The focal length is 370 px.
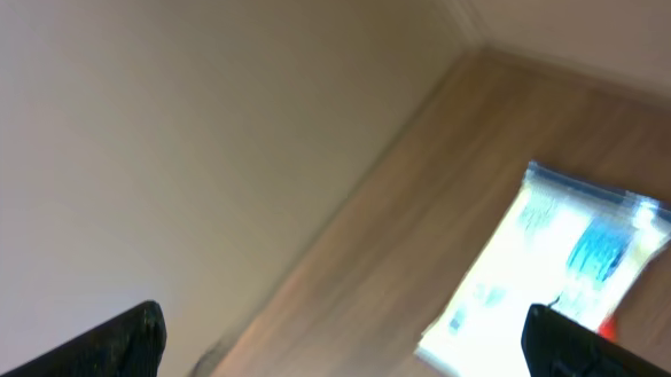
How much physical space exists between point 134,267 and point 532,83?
0.587m

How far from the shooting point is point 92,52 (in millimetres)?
393

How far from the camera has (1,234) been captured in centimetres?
44.4

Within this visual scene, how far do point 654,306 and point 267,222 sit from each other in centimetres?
46.9

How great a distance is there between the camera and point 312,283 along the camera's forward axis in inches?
22.96

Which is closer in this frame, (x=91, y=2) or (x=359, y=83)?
(x=91, y=2)

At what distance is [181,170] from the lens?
49.2 cm

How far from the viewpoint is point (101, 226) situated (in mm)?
486

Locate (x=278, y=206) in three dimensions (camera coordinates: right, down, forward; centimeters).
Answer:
(-8.8, 2.8, 58.0)

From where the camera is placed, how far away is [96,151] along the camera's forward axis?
17.37 inches

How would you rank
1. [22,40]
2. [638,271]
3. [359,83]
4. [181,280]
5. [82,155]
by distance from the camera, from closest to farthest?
[638,271] < [22,40] < [82,155] < [359,83] < [181,280]

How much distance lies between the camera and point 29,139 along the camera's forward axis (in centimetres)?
40.9

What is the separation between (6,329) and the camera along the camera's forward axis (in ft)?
1.638

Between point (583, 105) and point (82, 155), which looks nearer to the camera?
point (583, 105)

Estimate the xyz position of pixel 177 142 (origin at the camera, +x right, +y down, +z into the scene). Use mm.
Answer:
(-199, -58, 473)

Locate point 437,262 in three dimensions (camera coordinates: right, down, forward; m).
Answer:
(0.123, 0.090, 0.446)

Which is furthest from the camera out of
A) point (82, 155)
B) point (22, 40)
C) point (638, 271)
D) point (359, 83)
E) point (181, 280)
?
point (181, 280)

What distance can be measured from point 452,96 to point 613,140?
22.0 cm

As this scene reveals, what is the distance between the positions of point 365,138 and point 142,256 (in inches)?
14.38

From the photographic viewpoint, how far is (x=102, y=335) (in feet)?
0.242

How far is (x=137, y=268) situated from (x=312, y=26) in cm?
41.3

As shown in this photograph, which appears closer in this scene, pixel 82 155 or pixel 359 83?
pixel 82 155

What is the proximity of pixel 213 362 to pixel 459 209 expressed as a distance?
1.714ft
